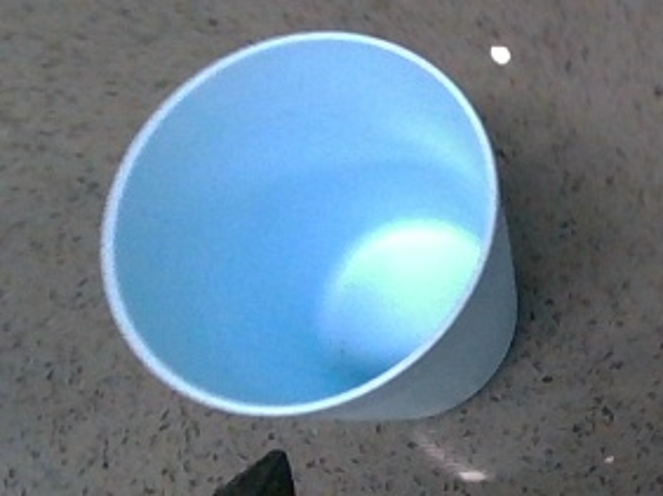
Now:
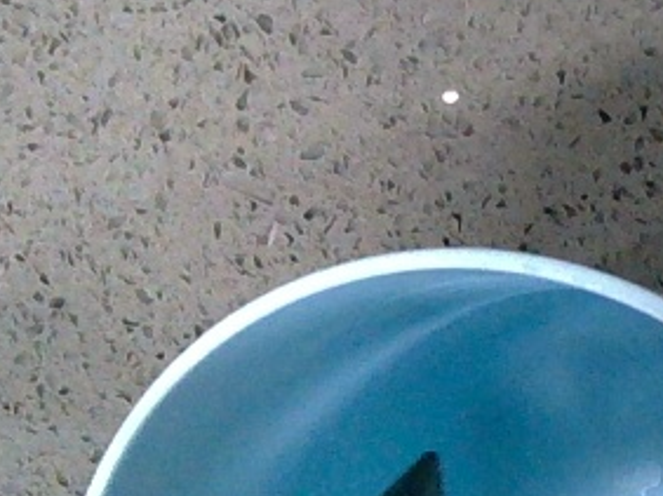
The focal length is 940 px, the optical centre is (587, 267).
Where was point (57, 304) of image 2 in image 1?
[92, 186]
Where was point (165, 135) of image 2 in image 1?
hidden
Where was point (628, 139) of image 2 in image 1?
hidden
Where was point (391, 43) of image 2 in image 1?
hidden
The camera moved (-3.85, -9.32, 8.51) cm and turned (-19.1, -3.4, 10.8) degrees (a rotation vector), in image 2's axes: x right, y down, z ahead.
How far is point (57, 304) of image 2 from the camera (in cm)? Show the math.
In image 1: (92, 186)
Lens distortion: small
Corrected for the turn = (92, 186) rotated by (19.1, 3.4, -10.8) degrees = (93, -44)
Parallax in y = -44 - 304 = -348 px
Pixels from centre = -44 - 267 = -311 px
Depth = (focal length * move down - pixels from centre * move ahead) / parallax = (940 * (-9.32) - (-311) * 8.51) / (-348) = (-8760.8 - (-2646.61)) / (-348) = -6114.19 / (-348) = 17.6 cm
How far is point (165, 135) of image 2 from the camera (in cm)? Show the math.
In image 1: hidden, so can't triangulate
Depth by eye ≈ 16.9 cm
